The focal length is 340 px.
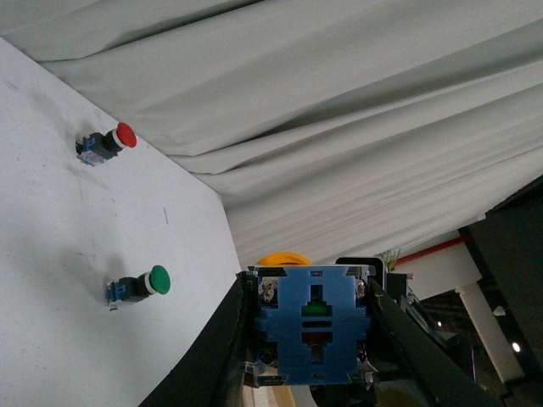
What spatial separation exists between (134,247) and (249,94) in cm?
33.4

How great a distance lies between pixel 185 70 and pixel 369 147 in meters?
0.585

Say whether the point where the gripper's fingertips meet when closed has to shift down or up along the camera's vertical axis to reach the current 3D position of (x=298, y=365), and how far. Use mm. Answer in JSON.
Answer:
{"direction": "down", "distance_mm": 18}

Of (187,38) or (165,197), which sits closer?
(187,38)

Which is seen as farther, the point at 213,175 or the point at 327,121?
the point at 213,175

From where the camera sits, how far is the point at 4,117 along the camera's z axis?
37.9cm

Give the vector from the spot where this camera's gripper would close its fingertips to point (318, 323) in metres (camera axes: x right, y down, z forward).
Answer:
(0.003, 0.008, -0.015)

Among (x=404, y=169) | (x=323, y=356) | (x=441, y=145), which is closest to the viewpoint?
(x=323, y=356)

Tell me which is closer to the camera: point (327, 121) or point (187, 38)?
point (187, 38)

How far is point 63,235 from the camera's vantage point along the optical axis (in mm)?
399

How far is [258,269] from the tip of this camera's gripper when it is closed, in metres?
0.018

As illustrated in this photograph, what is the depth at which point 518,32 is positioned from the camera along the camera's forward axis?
2.180 ft

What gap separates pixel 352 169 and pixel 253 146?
372mm

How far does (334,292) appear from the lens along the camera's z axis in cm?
8.7

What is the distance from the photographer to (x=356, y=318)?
0.282ft

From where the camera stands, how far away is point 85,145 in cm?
47.5

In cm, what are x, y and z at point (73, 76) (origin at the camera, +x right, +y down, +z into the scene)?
(-29.5, -19.5, 49.7)

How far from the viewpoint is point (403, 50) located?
24.31 inches

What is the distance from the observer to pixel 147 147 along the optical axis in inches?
26.68

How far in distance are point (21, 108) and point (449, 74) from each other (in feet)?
2.543

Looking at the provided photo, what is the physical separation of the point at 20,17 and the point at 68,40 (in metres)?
0.050

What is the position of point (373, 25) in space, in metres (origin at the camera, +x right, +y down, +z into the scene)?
(0.166, -0.298, 0.549)

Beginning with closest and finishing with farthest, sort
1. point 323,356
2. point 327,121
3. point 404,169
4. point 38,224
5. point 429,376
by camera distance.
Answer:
point 429,376 < point 323,356 < point 38,224 < point 327,121 < point 404,169

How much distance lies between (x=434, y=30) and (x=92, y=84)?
0.583 metres

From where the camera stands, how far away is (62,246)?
39.2 cm

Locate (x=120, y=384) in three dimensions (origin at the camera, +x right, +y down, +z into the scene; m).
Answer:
(-0.180, 0.210, 0.398)

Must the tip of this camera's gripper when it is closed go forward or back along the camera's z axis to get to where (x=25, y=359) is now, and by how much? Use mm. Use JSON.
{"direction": "forward", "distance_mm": 203}
